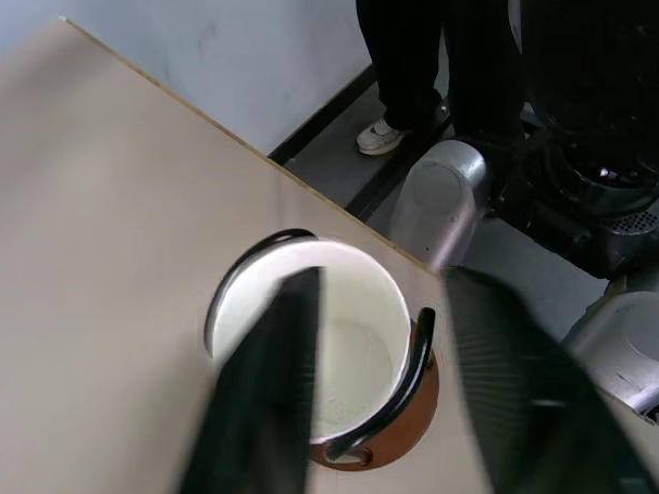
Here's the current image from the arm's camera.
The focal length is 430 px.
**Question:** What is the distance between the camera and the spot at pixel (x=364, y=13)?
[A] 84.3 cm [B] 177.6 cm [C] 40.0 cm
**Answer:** A

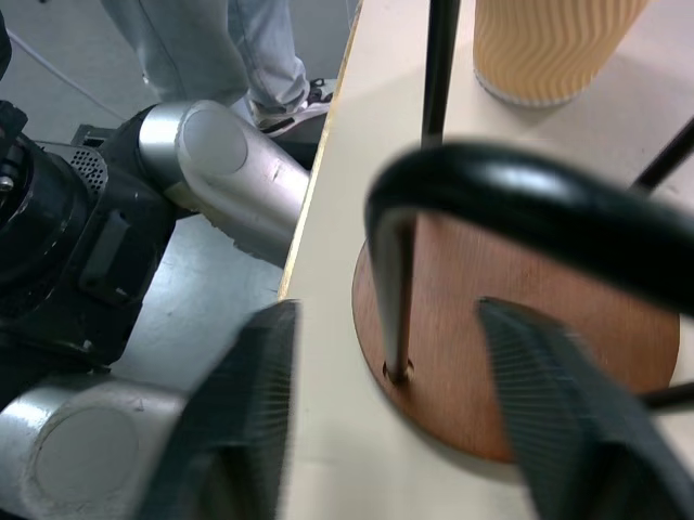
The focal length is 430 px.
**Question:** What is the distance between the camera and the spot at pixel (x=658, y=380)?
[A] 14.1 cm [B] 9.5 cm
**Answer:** A

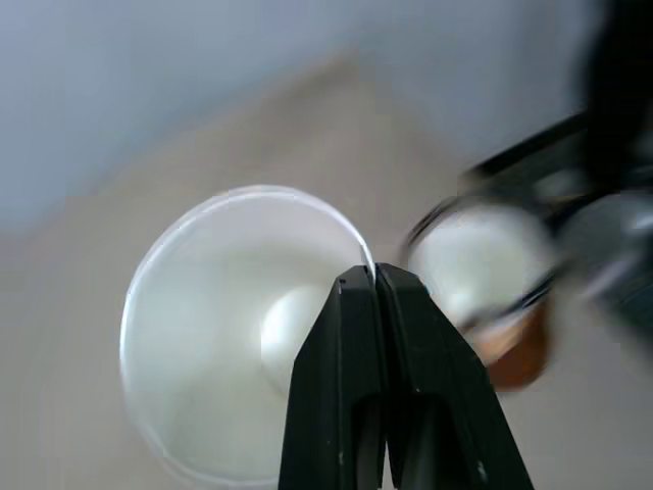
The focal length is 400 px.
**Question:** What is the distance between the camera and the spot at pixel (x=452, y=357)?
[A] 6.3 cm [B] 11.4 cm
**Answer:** A

